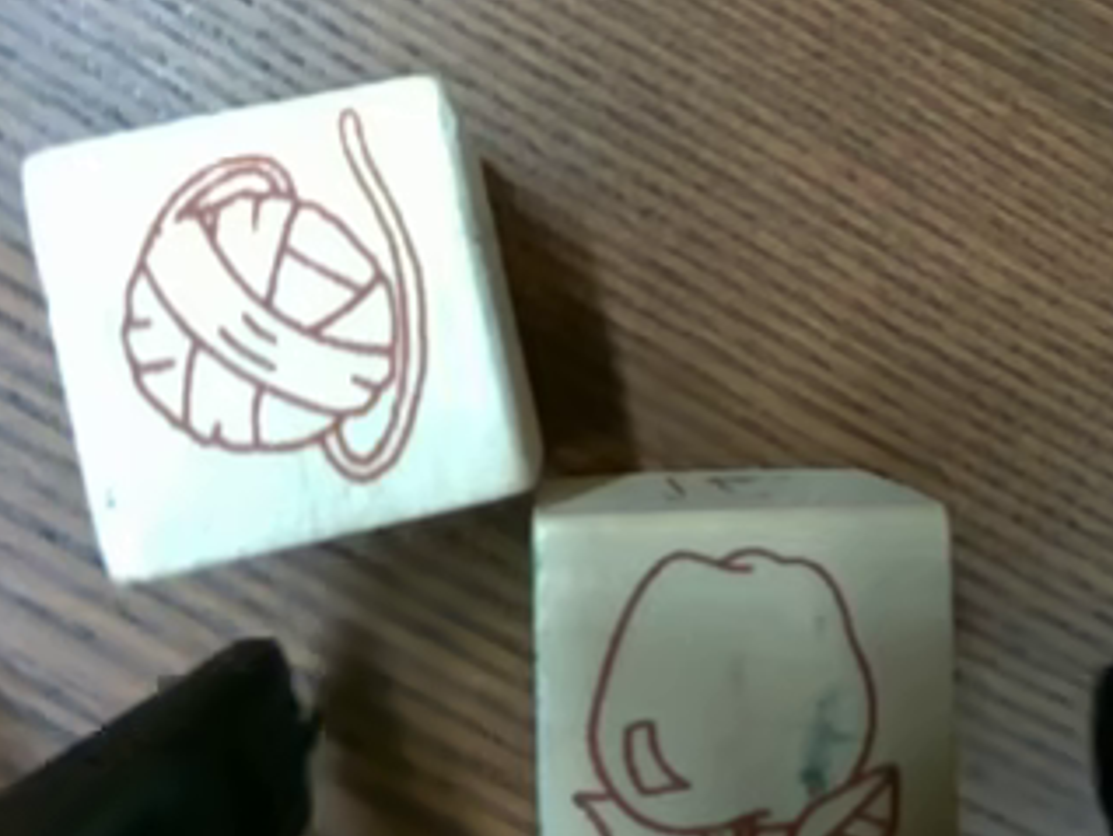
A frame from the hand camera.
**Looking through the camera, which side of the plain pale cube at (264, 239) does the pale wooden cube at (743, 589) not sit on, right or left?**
left

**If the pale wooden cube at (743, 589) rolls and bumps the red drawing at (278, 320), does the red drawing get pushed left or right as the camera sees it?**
left

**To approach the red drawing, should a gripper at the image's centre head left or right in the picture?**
left

